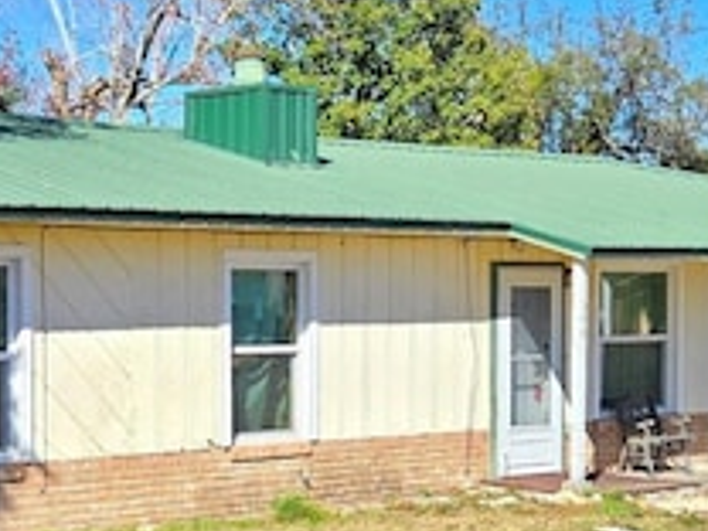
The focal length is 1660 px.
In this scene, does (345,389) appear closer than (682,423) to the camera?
Yes

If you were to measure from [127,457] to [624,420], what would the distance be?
6.36 meters

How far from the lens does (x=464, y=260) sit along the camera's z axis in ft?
52.3

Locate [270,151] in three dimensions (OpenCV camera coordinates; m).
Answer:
(-0.83, -1.11, 16.41)

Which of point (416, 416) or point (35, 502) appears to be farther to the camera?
point (416, 416)

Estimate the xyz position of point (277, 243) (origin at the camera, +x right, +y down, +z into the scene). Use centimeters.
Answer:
(-66, -19, 1425)

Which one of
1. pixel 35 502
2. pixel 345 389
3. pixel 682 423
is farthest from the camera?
pixel 682 423

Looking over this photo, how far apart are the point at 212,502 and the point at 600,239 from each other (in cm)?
461

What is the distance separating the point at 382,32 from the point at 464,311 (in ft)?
71.6

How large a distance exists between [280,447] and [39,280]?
9.46 ft

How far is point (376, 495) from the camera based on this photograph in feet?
49.2

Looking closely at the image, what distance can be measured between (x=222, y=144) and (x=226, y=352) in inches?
135

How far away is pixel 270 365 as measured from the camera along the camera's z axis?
14.4m

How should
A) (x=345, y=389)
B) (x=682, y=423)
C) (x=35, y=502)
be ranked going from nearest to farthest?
(x=35, y=502)
(x=345, y=389)
(x=682, y=423)

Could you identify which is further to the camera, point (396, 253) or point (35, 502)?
point (396, 253)

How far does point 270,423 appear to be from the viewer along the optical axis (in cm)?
1444

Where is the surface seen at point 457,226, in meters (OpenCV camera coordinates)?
(0.92, -0.35, 15.27)

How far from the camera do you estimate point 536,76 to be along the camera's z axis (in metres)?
38.7

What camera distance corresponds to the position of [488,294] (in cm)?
1616

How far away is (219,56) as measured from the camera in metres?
34.8

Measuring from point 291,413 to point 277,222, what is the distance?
1.85 metres

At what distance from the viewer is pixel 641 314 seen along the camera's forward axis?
1809 centimetres

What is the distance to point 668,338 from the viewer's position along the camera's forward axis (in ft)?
60.0
